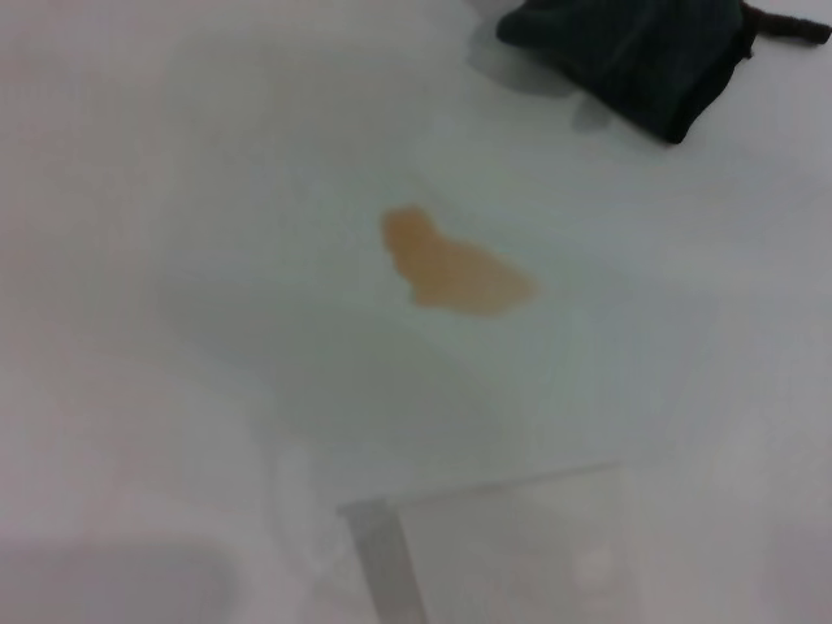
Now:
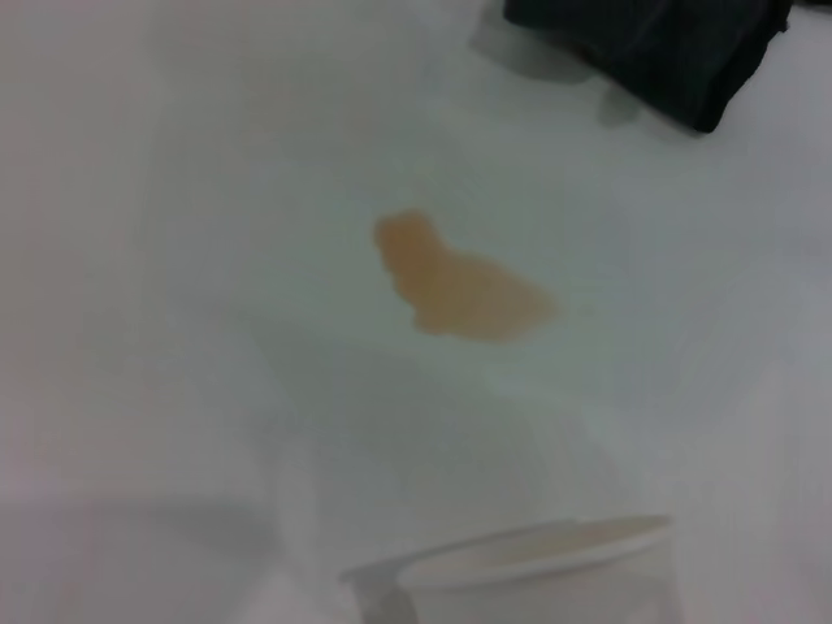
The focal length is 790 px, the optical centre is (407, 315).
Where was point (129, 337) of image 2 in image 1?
[160, 300]
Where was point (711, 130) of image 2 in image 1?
[680, 141]
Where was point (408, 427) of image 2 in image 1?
[402, 386]
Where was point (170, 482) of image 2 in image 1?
[193, 424]
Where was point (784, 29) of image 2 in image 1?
[749, 56]
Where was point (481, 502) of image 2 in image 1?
[465, 453]
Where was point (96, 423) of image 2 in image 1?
[131, 371]
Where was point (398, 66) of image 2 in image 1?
[402, 79]
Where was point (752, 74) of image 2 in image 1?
[719, 94]
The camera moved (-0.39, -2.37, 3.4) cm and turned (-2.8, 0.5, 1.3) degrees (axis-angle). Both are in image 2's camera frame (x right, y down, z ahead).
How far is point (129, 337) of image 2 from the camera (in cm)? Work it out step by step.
Match in image 1: (160, 300)
Lens distortion: small
Corrected for the turn = (160, 300) rotated by (2.8, -0.5, -1.3) degrees = (151, 267)
Parallax in y = 267 − 337 = -70 px
Pixels from centre = 267 − 315 = -48 px
Depth = (focal length × move down − pixels from centre × move ahead) ÷ parallax = (790 × (-2.37) − (-48) × 3.4) ÷ (-70) = (-1872.3 − (-163.2)) ÷ (-70) = -1709.1 ÷ (-70) = 24.4 cm
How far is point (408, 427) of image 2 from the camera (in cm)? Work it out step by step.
Match in image 1: (402, 386)
Lens distortion: small
Corrected for the turn = (402, 386) rotated by (2.8, -0.5, -1.3) degrees = (396, 347)
Parallax in y = 347 − 427 = -80 px
Pixels from centre = 347 − 315 = 32 px
Depth = (focal length × move down − pixels from centre × move ahead) ÷ parallax = (790 × (-2.37) − 32 × 3.4) ÷ (-80) = (-1872.3 − 108.8) ÷ (-80) = -1981.1 ÷ (-80) = 24.8 cm
